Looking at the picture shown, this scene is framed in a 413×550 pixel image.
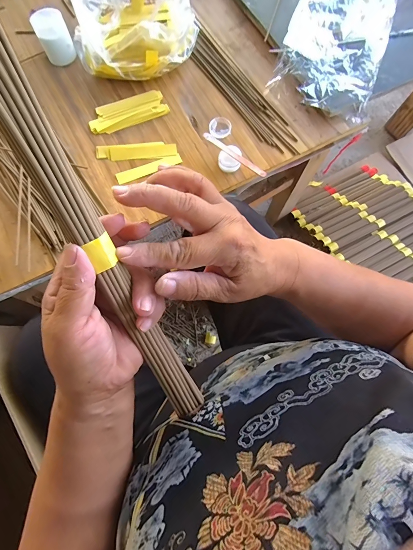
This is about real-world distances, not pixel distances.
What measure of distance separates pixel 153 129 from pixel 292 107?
24.9 cm

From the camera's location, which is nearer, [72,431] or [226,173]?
[72,431]

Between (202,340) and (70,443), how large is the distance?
615 mm

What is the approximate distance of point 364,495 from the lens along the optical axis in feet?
0.444

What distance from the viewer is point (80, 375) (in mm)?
179

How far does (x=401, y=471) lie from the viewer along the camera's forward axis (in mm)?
137

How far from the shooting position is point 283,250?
0.240 meters

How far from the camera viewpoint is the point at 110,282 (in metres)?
0.182

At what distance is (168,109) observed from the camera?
482mm

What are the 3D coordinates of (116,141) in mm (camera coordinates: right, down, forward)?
(-156, -231, 465)

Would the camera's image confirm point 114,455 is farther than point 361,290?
No

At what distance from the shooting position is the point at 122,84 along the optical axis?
1.624 ft

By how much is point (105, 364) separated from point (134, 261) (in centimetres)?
7.0

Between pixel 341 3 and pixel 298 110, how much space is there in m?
0.231

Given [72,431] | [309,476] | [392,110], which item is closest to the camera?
[309,476]

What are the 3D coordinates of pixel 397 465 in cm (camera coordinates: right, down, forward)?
(8.7, 8.7, 14.0)

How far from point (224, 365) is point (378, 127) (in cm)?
105.0

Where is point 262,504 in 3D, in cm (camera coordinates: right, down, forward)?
(2.9, 12.0, 15.8)

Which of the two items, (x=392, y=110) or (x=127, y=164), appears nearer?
(x=127, y=164)

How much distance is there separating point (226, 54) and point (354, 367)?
1.896 feet

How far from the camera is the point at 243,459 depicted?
18.8 cm

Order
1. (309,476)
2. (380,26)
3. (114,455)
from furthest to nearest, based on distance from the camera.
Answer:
1. (380,26)
2. (114,455)
3. (309,476)

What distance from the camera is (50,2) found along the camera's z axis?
0.546m
